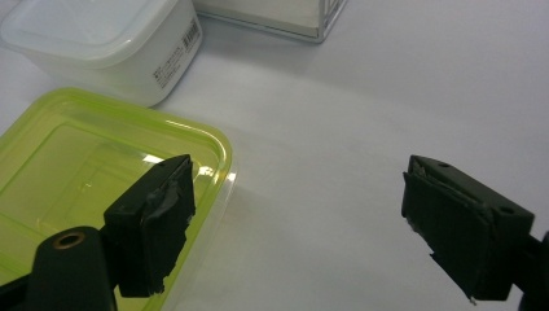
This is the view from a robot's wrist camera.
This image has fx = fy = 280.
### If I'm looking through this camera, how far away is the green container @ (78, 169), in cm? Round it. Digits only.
22

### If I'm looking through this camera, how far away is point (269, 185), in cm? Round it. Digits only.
20

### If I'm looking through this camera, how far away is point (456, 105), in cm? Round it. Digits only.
21

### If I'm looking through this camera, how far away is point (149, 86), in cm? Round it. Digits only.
22

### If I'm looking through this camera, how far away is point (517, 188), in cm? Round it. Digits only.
17

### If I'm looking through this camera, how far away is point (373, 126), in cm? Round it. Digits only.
21

